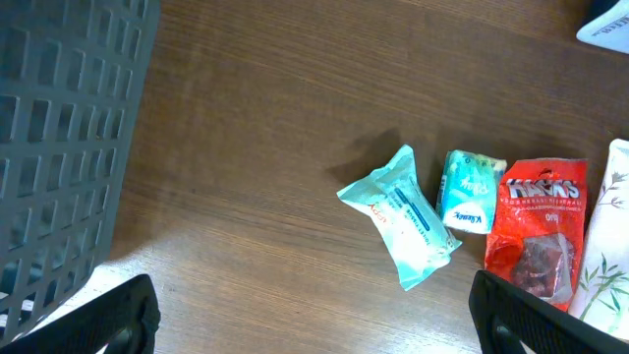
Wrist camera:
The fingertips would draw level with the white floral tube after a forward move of 0.149 m.
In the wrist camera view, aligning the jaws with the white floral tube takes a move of 0.275 m right and 0.175 m down.
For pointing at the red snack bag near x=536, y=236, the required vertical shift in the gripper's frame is down.
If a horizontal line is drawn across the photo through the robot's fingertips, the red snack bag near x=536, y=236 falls above it.
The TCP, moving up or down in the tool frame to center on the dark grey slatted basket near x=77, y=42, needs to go 0.060 m up.
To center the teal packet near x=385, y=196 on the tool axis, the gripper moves 0.066 m right and 0.076 m down.
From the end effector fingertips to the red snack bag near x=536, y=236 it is 0.300 m.
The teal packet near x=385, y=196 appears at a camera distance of 0.301 m.
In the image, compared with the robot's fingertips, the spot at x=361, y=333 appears lower.
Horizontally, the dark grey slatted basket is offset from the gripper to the left.
